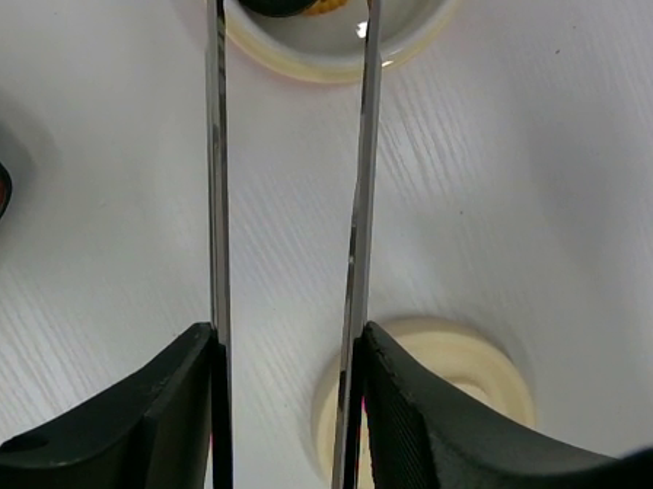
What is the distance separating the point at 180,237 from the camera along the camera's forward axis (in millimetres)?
280

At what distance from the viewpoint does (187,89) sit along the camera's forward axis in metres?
0.270

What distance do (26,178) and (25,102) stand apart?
0.117 feet

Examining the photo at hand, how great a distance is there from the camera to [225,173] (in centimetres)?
27.8

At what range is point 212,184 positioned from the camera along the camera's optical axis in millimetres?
278

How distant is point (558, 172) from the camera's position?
11.81 inches

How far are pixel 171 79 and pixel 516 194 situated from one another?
0.595 ft

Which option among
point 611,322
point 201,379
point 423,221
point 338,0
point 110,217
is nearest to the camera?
point 201,379

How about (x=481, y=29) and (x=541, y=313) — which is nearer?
(x=481, y=29)

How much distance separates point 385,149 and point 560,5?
109mm

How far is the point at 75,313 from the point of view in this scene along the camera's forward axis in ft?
0.914

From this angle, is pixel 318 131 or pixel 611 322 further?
pixel 611 322

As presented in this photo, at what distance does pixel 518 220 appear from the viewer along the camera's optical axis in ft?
0.989

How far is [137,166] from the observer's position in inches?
10.71

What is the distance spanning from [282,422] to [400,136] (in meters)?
0.162

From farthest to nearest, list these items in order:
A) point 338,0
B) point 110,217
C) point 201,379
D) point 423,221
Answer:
point 423,221 → point 110,217 → point 338,0 → point 201,379

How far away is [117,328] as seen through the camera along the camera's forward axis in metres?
0.283

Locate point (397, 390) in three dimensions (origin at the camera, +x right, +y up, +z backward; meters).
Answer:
(0.012, -0.026, -0.102)

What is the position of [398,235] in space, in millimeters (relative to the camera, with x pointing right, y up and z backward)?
(36, 5, -294)

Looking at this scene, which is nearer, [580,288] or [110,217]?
[110,217]

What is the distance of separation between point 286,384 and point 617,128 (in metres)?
0.214

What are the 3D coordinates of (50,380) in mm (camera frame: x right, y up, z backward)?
(-143, -71, -282)

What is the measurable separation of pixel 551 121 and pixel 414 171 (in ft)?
0.240
